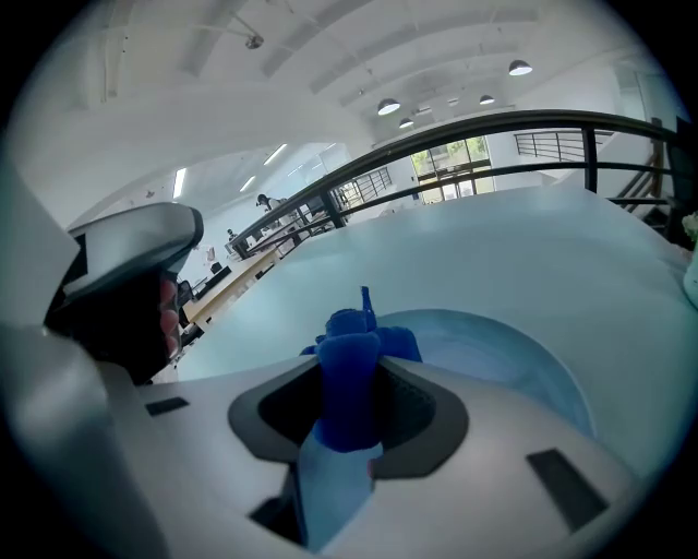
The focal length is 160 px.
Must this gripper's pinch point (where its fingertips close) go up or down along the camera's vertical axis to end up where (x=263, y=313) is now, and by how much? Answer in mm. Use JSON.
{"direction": "down", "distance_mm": 55}

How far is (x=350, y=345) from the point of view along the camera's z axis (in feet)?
0.26

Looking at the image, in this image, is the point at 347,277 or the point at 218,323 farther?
the point at 218,323

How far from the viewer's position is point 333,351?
7.9cm

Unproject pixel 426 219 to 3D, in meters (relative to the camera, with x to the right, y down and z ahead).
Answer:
(0.233, -0.152, 0.445)

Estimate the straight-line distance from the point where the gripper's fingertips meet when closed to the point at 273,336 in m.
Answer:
0.23

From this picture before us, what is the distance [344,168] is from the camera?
0.80m

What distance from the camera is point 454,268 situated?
0.774ft

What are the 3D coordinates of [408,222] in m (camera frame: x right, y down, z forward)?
(0.190, -0.155, 0.487)

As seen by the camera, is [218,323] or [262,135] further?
[262,135]

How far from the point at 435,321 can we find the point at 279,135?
12.061 feet

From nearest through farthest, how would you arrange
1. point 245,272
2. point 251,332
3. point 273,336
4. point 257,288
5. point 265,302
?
point 273,336 → point 251,332 → point 265,302 → point 257,288 → point 245,272

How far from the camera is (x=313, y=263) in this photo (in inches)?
20.34

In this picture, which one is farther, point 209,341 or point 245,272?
point 245,272

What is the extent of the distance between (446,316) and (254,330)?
0.37 meters

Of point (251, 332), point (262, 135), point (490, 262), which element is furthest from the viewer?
point (262, 135)

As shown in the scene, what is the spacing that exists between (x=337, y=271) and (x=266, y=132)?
3.28 meters

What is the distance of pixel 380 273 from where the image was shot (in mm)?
316

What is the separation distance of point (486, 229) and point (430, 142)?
55.5cm

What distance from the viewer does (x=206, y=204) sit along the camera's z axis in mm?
3905

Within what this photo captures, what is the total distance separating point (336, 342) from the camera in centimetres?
8.1

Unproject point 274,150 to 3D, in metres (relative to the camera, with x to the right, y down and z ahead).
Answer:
(-2.302, -3.732, 4.067)

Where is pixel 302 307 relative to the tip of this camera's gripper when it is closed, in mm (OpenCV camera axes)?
(-89, 23, 219)

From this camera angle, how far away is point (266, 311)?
0.37 m

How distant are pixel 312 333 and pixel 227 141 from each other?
2877mm

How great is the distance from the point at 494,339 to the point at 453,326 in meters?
0.04

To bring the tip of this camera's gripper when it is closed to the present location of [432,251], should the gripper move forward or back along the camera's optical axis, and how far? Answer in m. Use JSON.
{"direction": "forward", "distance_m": 0.193}
